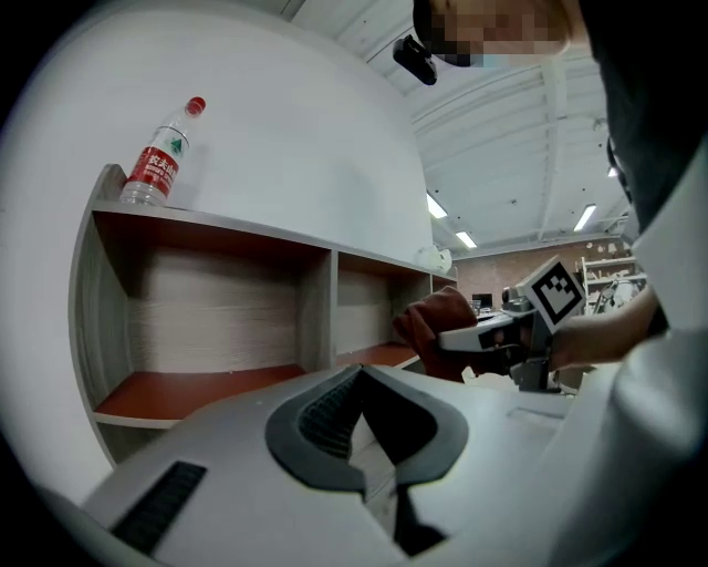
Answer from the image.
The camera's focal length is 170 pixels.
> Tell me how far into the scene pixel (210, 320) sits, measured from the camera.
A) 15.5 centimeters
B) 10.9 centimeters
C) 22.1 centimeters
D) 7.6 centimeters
C
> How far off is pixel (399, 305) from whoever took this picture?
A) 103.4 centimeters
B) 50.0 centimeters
B
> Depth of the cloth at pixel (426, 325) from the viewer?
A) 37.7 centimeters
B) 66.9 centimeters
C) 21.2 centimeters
C
